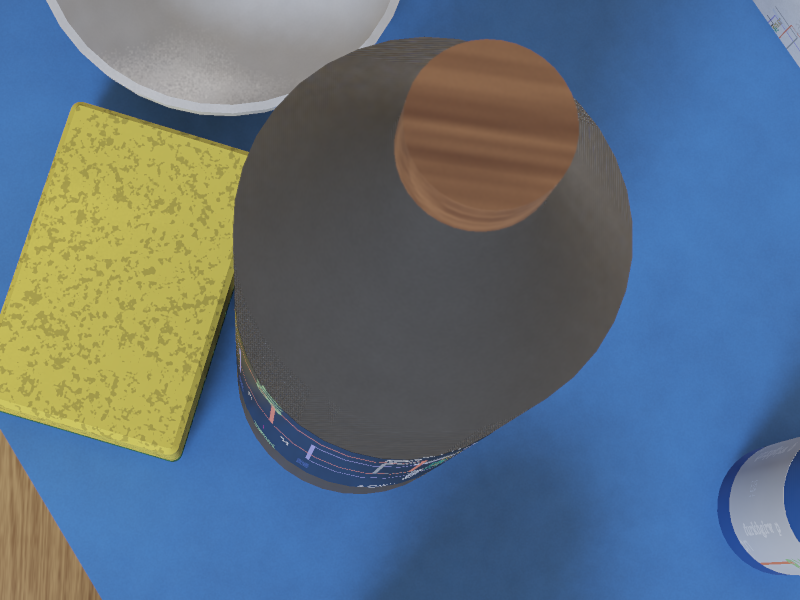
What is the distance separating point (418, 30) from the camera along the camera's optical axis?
0.592m

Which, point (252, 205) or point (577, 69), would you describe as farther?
point (577, 69)

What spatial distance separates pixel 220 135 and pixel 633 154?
15.7cm

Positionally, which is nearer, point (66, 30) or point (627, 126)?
point (66, 30)

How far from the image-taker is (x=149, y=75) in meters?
0.559

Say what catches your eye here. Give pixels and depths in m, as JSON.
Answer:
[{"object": "sponge", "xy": [122, 283], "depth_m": 0.529}]

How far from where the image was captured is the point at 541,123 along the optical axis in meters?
0.263

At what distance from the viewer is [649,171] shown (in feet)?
1.940

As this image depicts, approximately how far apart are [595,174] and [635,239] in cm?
27.2

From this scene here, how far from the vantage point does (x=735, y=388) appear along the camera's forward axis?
57.9cm

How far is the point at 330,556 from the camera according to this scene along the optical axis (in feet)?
1.815

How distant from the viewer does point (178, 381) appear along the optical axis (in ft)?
1.723

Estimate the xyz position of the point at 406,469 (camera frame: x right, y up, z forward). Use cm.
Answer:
(0.2, -4.9, 44.6)

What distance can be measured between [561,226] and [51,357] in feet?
0.892

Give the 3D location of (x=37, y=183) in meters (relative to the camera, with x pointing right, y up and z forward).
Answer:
(-0.132, 0.043, 0.567)

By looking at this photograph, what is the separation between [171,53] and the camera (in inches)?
22.65

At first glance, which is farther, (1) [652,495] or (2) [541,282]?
(1) [652,495]

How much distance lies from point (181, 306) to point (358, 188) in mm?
248
